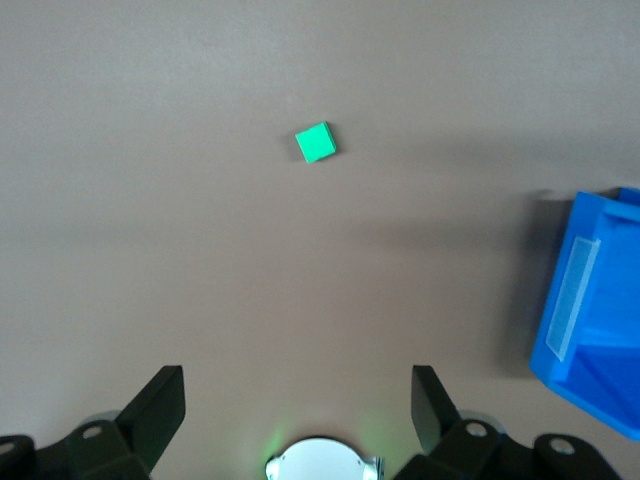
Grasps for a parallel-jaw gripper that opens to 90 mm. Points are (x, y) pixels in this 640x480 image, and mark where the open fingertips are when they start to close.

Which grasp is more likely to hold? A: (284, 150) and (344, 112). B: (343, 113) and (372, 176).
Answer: A

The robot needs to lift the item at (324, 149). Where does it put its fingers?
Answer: [[295, 150], [339, 131]]

